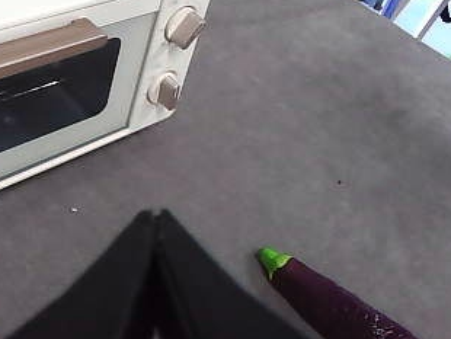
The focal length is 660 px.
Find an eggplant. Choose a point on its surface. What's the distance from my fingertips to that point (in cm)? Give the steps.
Where the fingertips would meet: at (158, 258), depth ≈ 12.3 cm
Eggplant: at (354, 328), depth ≈ 53.1 cm
Forward = object depth - fingertip depth = 53.1 - 12.3 = 40.8 cm
Right of the fingertips ≈ 16.0 cm
Down from the fingertips ≈ 15.3 cm
Distance = √(forward² + right² + down²) = √(40.8² + 16.0² + 15.3²) = 46.4 cm
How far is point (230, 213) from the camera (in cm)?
63.9
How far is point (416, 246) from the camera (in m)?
0.659
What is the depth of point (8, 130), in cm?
53.1
